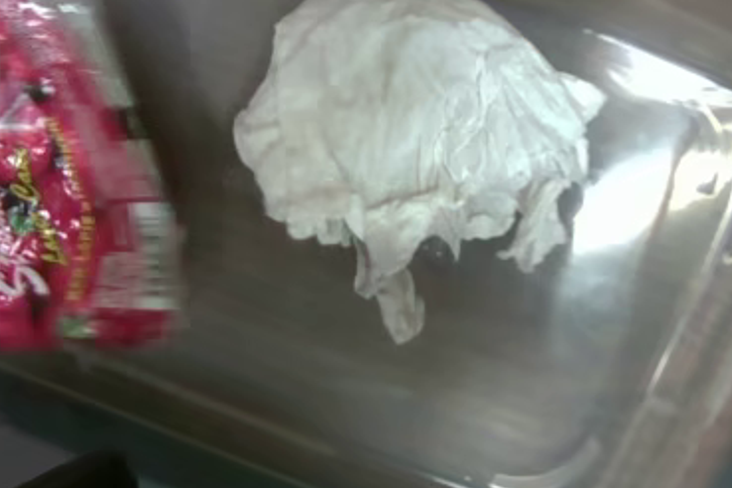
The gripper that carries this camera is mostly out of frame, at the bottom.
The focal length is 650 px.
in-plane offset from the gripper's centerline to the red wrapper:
4.0 in to the left, 0.0 in up
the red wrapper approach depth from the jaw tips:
3.8 in
